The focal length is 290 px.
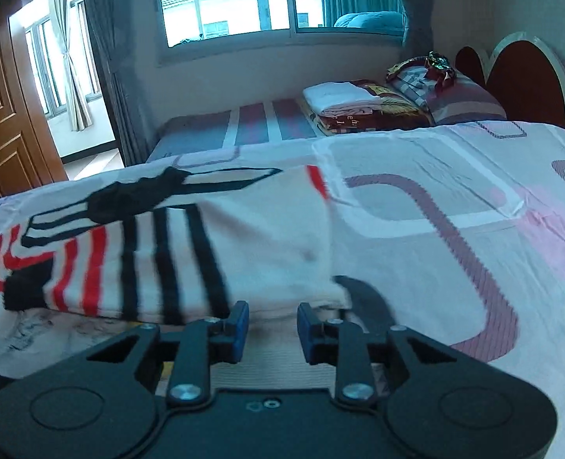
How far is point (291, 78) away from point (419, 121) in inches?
34.00

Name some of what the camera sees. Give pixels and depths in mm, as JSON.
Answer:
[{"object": "bed", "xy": [457, 209], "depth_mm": 279}, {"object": "striped sweater", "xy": [171, 248], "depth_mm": 251}]

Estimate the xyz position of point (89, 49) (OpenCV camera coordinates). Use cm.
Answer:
(-216.5, -207.7, 228.2)

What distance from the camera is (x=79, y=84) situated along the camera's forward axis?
2.453m

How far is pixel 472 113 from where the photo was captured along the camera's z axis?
3.473ft

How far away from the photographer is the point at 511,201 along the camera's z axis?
0.917ft

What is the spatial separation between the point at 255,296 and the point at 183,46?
177.6 centimetres

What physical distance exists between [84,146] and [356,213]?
12.028 ft

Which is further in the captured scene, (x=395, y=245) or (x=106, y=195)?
(x=106, y=195)

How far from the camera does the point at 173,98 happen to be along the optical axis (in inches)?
62.36

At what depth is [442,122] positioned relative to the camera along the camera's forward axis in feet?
3.672

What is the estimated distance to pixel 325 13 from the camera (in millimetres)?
2246

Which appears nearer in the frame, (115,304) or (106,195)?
(115,304)

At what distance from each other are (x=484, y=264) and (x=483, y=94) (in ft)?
4.464

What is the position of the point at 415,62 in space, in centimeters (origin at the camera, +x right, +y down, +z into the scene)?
(75.2, -94.6, 132.1)

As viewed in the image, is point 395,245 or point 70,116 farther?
point 70,116

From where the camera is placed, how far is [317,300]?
0.193 metres

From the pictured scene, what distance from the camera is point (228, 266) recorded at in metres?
0.231
